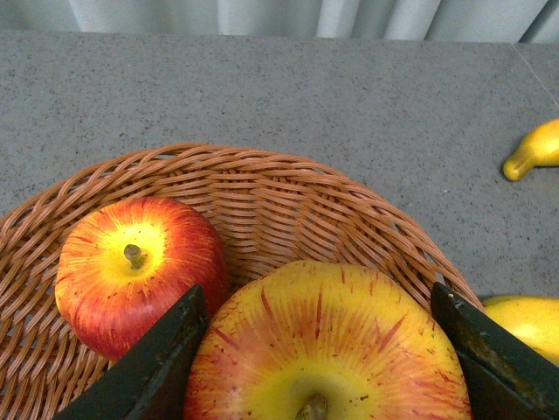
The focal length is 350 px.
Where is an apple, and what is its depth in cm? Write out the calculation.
Location: (322, 350)
Endpoints: (204, 340), (448, 340)
Apparent size = 448 - 204 = 244 px
Real size: about 5.5 cm
Depth = focal length * real size / apparent size = 350 * 5.5 / 244 = 7.9 cm
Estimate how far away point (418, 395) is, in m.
0.07
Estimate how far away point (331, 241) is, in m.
0.19
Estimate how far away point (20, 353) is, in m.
0.16
